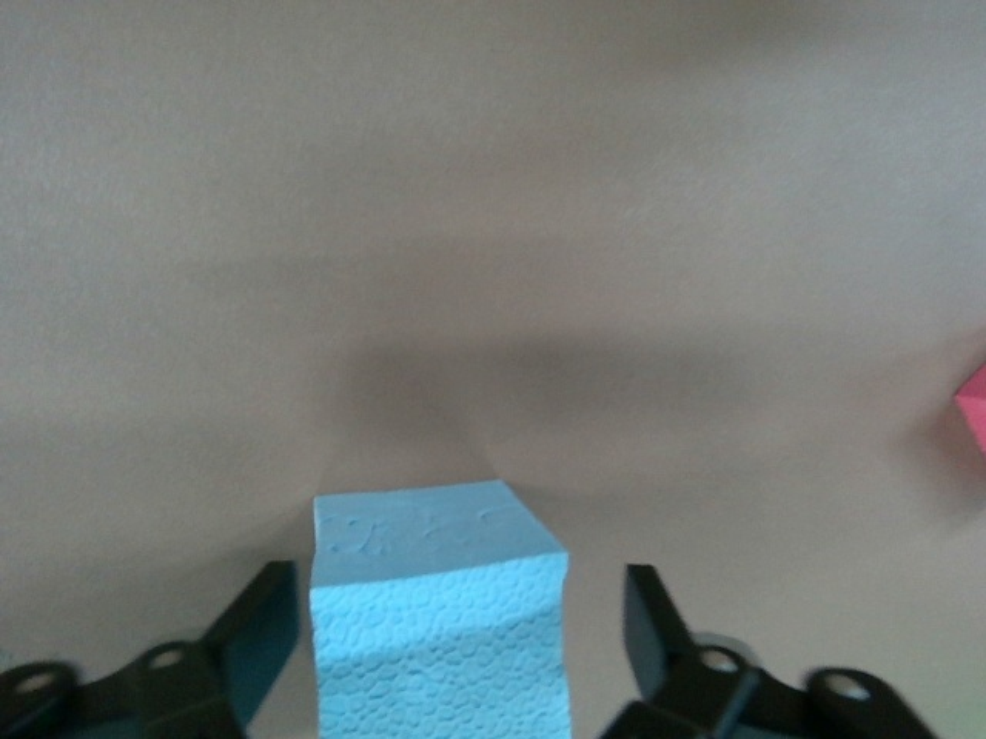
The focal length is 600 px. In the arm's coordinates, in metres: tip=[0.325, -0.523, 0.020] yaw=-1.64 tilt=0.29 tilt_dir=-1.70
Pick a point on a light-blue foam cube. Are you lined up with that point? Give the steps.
Light-blue foam cube: pixel (441, 618)
Going straight down, the gripper lands at: (460, 601)
Gap right in the picture ≈ -0.012 m
Gap up in the picture ≈ 0.014 m (measured parallel to the ground, though from here the point appears below the landing spot)
Picture right, in the arm's axes = (cos(yaw), sin(yaw)) = (cos(-1.64), sin(-1.64)) = (-0.069, -0.998)
Picture up, in the arm's axes = (-sin(yaw), cos(yaw)) = (0.998, -0.069)
Move = gap right × picture right + gap up × picture up = -0.012 × (-0.069, -0.998) + 0.014 × (0.998, -0.069) = (0.015, 0.011) m
New position = tip + move = (0.325, -0.523) + (0.015, 0.011) = (0.340, -0.512) m
Length of the move = √(0.015² + 0.011²) = 0.019 m
Lined up (within 0.02 m)? 0.019 < 0.02, so yes
